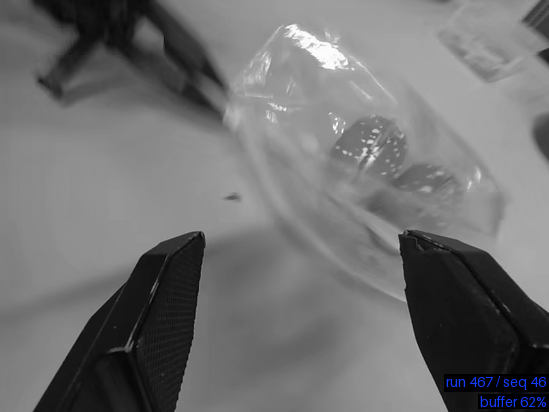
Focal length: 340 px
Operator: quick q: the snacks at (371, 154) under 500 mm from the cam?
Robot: Yes.
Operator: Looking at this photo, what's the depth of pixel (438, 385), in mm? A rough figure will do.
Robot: 73 mm.
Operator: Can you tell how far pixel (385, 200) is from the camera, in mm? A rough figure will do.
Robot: 208 mm.
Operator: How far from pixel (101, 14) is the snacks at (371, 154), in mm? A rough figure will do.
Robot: 174 mm.
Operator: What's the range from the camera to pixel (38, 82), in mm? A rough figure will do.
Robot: 192 mm.
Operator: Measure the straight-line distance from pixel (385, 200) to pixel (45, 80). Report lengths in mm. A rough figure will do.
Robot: 207 mm.
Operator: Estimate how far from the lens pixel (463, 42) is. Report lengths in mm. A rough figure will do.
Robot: 434 mm.
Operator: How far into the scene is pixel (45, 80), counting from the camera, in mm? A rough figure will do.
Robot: 184 mm.
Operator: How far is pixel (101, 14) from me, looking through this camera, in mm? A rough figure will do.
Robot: 181 mm.
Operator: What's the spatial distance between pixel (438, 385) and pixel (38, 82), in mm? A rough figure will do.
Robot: 235 mm.
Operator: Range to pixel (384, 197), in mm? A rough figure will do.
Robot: 208 mm.
